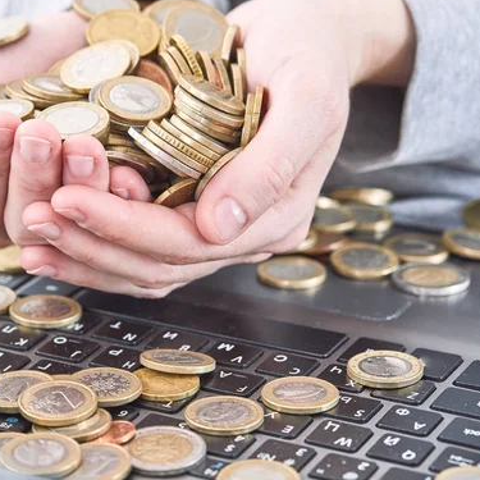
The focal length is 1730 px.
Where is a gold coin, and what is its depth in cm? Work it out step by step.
Location: (300, 396)
Edges: (260, 394), (338, 397)
Size in the image = √((338 - 260)² + (397 - 394)²) = 78 px
True size ≈ 2.3 cm
Distance = focal length × true size / size in the image = 1730 × 2.3 / 78 = 51.0 cm
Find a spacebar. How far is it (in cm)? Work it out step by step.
Location: (220, 321)
Edges: (80, 296), (343, 342)
Size in the image = √((343 - 80)² + (342 - 296)²) = 267 px
True size ≈ 8.9 cm
Distance = focal length × true size / size in the image = 1730 × 8.9 / 267 = 57.7 cm
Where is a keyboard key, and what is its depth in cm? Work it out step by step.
Location: (401, 449)
Edges: (370, 448), (432, 452)
Size in the image = √((432 - 370)² + (452 - 448)²) = 62 px
True size ≈ 1.7 cm
Distance = focal length × true size / size in the image = 1730 × 1.7 / 62 = 47.4 cm
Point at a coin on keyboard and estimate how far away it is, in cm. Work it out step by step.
Location: (224, 415)
Edges: (183, 415), (264, 416)
Size in the image = √((264 - 183)² + (416 - 415)²) = 81 px
True size ≈ 2.3 cm
Distance = focal length × true size / size in the image = 1730 × 2.3 / 81 = 49.1 cm
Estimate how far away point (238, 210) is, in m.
0.54
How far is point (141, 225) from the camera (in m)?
0.54
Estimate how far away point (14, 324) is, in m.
0.57
